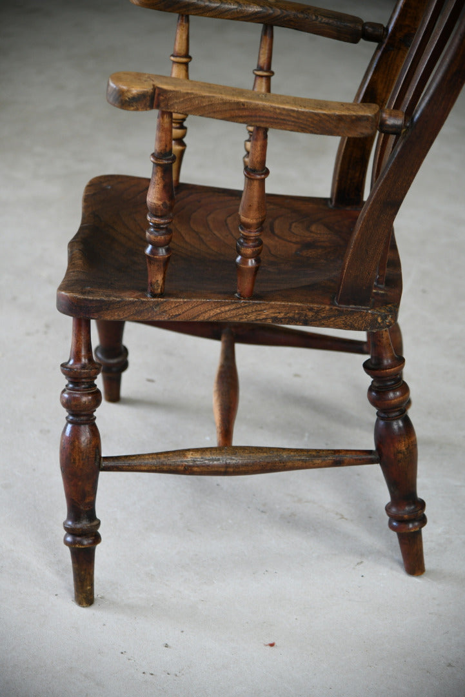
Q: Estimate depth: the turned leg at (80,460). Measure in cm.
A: Looks like 161.4 centimetres.
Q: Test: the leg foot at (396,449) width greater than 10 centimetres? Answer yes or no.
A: no
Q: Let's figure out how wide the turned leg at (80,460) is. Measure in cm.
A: I'd estimate 5.1 centimetres.
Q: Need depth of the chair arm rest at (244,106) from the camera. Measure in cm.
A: Maybe 144.9 centimetres.
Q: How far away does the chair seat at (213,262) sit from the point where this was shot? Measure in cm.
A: Maybe 169.1 centimetres.
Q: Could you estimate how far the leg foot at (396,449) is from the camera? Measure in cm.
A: 170.3 centimetres, roughly.
